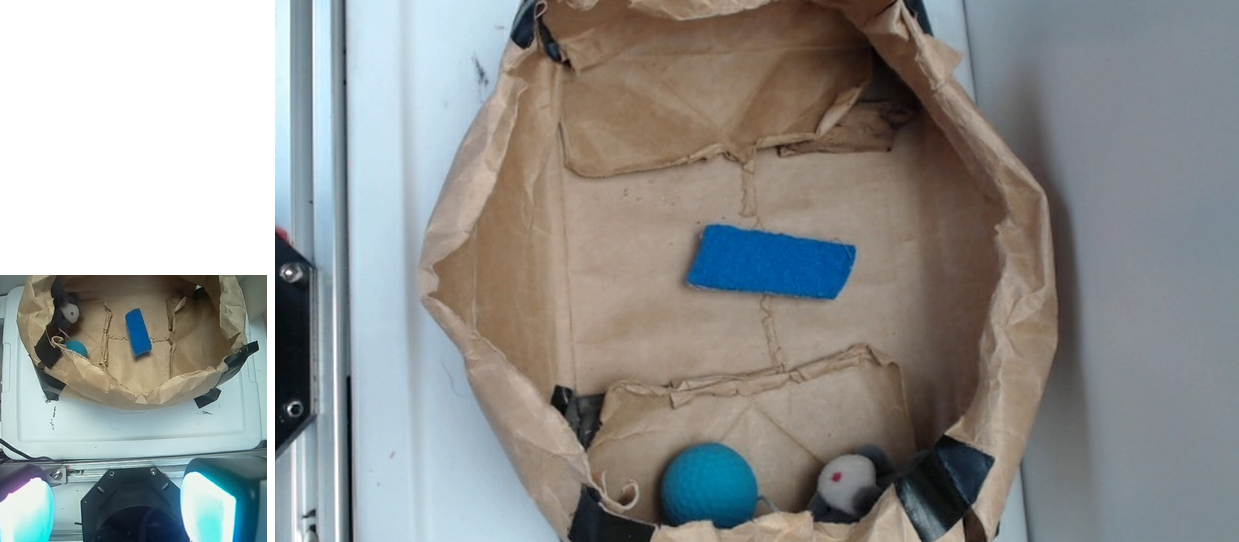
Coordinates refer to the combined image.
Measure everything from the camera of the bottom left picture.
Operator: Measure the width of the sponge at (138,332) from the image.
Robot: 2.8 centimetres
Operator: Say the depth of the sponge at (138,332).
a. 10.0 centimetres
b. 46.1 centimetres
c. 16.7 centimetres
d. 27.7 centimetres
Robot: d
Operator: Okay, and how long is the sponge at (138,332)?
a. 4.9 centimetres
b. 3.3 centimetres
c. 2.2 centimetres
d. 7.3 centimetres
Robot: d
